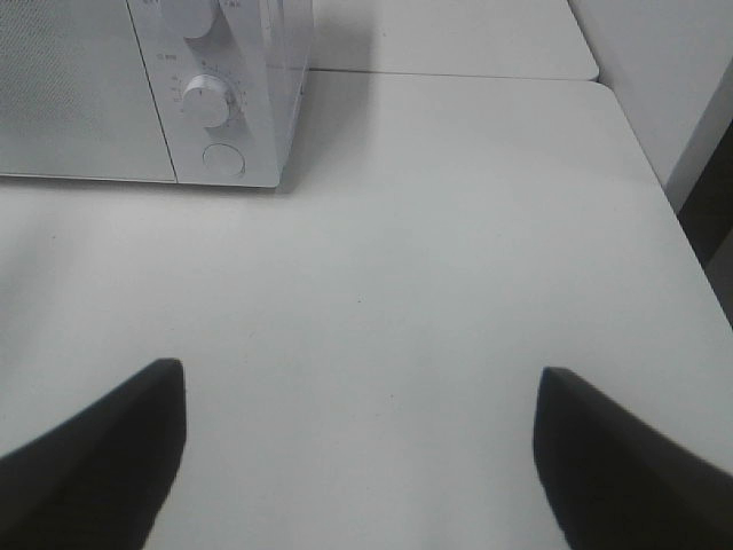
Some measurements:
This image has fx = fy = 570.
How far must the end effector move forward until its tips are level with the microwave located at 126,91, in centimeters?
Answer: 37.2 centimeters ahead.
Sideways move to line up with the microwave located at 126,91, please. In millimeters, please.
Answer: 181 millimeters to the left, approximately.
